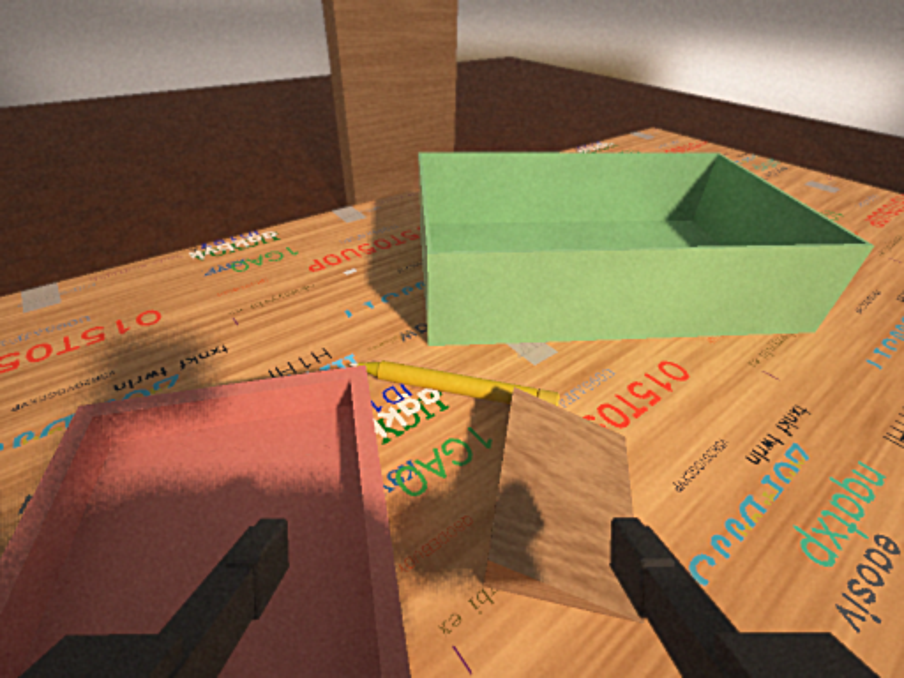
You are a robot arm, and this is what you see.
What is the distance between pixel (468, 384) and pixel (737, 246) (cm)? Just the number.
14.0
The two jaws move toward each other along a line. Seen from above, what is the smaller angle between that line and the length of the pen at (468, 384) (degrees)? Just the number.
13
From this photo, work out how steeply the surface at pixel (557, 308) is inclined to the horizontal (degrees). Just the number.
90
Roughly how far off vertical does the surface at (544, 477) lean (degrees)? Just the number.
70
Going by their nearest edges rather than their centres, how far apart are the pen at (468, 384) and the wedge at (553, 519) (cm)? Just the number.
0.4
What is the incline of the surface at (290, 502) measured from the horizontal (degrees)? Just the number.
0
